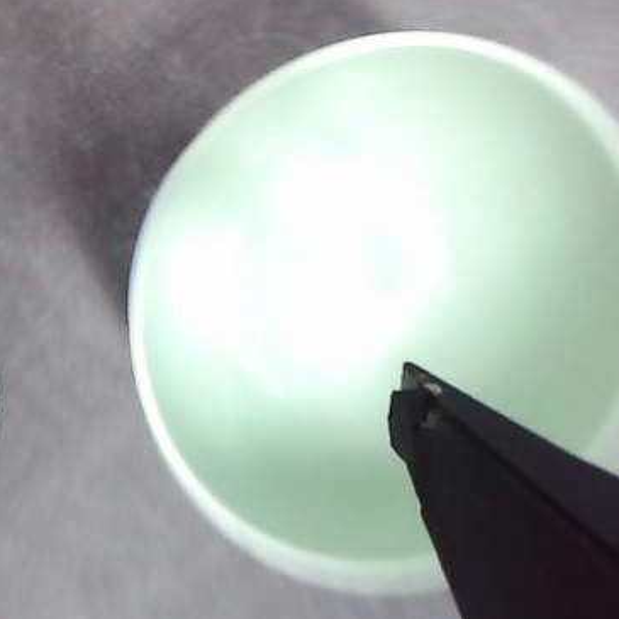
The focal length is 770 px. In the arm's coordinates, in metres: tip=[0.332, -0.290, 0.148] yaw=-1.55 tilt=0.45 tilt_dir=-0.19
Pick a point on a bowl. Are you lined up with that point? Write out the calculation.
Bowl: pixel (419, 197)
Where the gripper would land: (158, 345)
Offset right in the picture ≈ 0.089 m
Offset up in the picture ≈ 0.050 m
Picture right, in the arm's axes = (cos(yaw), sin(yaw)) = (cos(-1.55), sin(-1.55)) = (0.021, -1.000)
Picture up, in the arm's axes = (-sin(yaw), cos(yaw)) = (1.000, 0.021)
Move = offset right · picture right + offset up · picture up = 0.089 · (0.021, -1.000) + 0.050 · (1.000, 0.021) = (0.052, -0.088) m
Target = tip + move = (0.332, -0.290) + (0.052, -0.088) = (0.384, -0.378) m
Distance to move = √(0.052² + (-0.088)²) = 0.102 m
Lined up (within 0.02 m)? 0.102 ≥ 0.02, so no
